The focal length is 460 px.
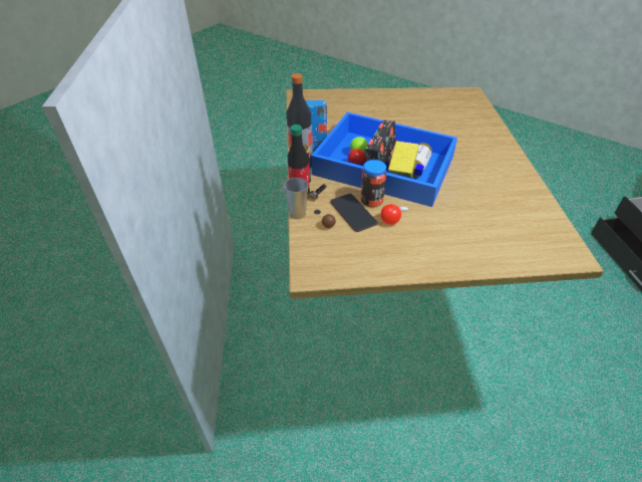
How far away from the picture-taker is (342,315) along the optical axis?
216.4 cm

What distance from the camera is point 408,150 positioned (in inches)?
54.98

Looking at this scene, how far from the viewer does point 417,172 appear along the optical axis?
4.552 ft

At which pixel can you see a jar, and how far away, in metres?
(373, 183), 1.296 metres

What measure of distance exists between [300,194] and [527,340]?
1.398m

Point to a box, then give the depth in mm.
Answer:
(381,142), 1368 mm

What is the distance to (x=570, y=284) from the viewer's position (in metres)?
2.268

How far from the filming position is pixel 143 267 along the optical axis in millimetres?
1123

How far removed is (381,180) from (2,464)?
1681 mm

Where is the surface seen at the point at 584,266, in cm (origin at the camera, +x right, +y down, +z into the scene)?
(70.9, 6.8, 117.9)

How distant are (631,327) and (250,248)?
1.941 m

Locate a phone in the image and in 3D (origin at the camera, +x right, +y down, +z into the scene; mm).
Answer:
(353,212), at (96, -85, 1337)

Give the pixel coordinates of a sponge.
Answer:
(403, 159)

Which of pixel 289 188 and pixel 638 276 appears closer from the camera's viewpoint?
pixel 289 188

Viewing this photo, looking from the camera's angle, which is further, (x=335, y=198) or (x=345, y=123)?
(x=345, y=123)

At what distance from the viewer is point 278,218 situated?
266.8 centimetres

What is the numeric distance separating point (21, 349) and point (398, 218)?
1.775 m

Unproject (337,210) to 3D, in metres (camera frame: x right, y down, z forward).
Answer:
(0.050, -0.091, 1.349)

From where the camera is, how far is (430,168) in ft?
4.927

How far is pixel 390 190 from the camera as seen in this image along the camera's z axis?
1387 millimetres

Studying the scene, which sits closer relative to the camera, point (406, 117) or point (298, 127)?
point (298, 127)
